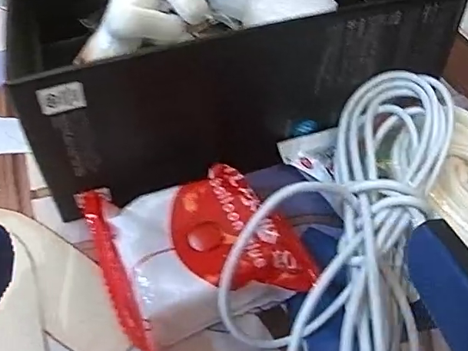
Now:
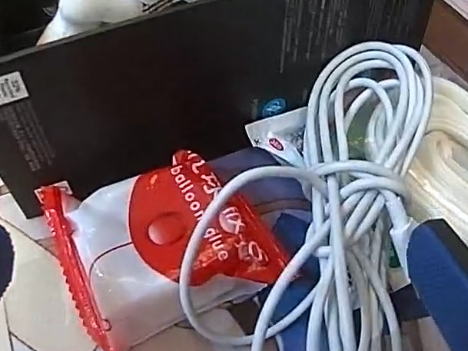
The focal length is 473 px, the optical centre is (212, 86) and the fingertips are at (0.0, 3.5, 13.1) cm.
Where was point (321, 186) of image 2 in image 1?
[353, 202]
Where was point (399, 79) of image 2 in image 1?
[424, 107]
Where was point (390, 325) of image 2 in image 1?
[409, 332]
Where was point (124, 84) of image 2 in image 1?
[174, 99]
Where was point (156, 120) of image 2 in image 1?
[196, 134]
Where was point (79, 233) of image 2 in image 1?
[121, 237]
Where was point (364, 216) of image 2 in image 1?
[392, 230]
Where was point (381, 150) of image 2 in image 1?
[407, 172]
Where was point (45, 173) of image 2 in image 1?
[88, 180]
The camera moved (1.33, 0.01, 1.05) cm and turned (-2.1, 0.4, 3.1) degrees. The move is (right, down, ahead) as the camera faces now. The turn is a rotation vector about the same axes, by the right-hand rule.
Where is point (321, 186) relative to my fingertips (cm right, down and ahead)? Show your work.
Same point in image 1: (353, 202)
Lens distortion: too large to triangulate
Depth ≈ 12.6 cm
Right of the camera ≈ 3.0 cm
Down from the camera ≈ 2.8 cm
From the fingertips = (right, down, depth) - fingertips = (3.0, 2.8, 12.6) - (0.0, 3.5, 13.1) = (3.0, -0.7, -0.5) cm
Between the fingers? maybe
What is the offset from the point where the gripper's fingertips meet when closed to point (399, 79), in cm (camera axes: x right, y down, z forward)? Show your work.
Same point in image 1: (424, 107)
Lens distortion: too large to triangulate
Depth ≈ 14.7 cm
Right of the camera ≈ 6.2 cm
Down from the camera ≈ -0.2 cm
From the fingertips = (right, down, depth) - fingertips = (6.2, -0.2, 14.7) - (0.0, 3.5, 13.1) = (6.2, -3.7, 1.6) cm
Between the fingers? no
